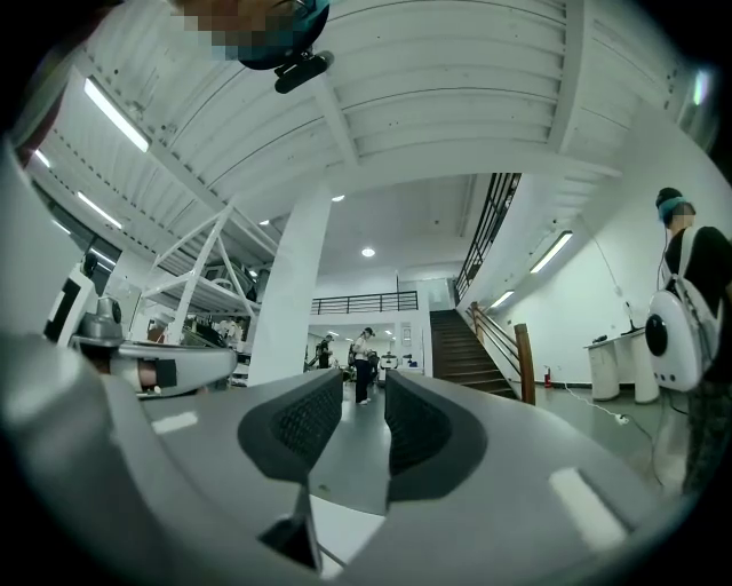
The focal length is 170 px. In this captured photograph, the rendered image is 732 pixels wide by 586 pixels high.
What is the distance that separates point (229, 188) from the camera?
163.9cm

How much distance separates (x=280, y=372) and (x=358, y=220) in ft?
18.904

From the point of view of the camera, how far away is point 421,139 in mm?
1228

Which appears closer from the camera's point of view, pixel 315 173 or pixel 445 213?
pixel 315 173

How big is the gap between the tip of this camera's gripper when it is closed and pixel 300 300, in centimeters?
107.5

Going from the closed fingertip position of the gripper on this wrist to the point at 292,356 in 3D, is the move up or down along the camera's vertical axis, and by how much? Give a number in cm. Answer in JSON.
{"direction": "down", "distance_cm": 36.3}

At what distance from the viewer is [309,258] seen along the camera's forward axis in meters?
1.224

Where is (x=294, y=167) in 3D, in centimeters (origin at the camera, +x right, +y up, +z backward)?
(-76.2, 125.3, -151.9)

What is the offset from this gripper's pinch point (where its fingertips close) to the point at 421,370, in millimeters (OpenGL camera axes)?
(887, -1296, -2478)

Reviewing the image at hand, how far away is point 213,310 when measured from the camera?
1.318 m

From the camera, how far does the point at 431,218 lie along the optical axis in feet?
18.442

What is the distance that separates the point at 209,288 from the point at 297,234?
0.684m

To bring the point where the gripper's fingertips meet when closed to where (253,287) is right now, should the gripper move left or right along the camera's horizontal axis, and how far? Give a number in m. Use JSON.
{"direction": "left", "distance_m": 0.769}

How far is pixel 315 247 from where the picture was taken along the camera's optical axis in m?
1.303

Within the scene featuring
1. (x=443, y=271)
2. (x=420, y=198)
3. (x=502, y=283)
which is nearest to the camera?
(x=502, y=283)

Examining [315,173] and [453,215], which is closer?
[315,173]

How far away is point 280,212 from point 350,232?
4826mm

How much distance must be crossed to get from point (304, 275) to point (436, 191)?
16.967 feet

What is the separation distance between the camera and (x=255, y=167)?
1457mm

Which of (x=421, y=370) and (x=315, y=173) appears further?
(x=421, y=370)

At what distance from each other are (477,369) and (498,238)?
2.372 meters

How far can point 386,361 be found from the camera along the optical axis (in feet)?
16.753

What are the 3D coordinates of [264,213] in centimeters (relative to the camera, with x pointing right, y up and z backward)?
(-122.9, 88.6, -180.4)

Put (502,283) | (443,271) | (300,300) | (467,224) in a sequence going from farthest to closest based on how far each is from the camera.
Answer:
1. (443,271)
2. (467,224)
3. (502,283)
4. (300,300)

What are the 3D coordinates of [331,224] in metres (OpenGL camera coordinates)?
(-1.323, 2.284, -6.039)

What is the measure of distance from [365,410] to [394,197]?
18.039ft

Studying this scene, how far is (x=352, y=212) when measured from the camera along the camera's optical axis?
217.56 inches
